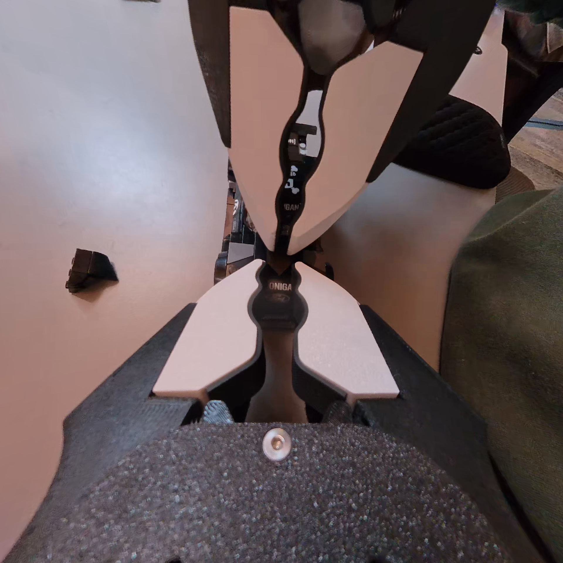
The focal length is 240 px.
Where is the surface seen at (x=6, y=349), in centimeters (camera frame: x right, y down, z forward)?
(-15.6, 3.9, 13.4)

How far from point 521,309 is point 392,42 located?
0.162m

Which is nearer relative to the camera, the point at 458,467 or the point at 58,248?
the point at 458,467

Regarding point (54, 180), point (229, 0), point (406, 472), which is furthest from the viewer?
point (54, 180)

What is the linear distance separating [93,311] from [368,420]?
0.551 ft

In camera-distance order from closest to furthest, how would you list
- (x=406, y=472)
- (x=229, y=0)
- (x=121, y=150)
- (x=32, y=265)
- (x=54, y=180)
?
1. (x=406, y=472)
2. (x=229, y=0)
3. (x=32, y=265)
4. (x=54, y=180)
5. (x=121, y=150)

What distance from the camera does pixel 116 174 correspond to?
0.188 meters

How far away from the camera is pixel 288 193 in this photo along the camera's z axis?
16.0 cm

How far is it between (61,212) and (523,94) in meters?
1.095

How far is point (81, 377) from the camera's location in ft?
0.445

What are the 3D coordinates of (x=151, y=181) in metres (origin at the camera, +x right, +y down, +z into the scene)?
(-0.106, -0.081, 0.192)

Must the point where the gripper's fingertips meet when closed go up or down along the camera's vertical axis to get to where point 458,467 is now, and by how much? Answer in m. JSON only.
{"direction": "down", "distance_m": 0.048}

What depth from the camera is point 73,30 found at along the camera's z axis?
0.237 meters

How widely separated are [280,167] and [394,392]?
0.092 metres

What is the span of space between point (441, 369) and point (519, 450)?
0.185 ft

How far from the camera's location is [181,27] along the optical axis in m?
0.272

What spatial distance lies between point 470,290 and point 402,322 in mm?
55

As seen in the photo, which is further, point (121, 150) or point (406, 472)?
point (121, 150)

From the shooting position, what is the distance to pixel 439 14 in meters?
0.070

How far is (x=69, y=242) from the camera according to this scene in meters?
0.162

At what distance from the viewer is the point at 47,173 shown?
0.581 ft

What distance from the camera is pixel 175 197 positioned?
19.0 centimetres

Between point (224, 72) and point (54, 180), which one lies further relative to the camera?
point (54, 180)

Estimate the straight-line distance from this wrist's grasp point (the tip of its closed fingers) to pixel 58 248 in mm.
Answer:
150

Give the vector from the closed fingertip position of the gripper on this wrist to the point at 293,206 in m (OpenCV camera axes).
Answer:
(0.009, -0.040, 0.013)

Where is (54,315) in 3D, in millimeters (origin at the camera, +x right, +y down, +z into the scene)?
(-139, 21, 145)

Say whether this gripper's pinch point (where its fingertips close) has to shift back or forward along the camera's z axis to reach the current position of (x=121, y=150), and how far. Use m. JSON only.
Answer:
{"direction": "forward", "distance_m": 0.053}
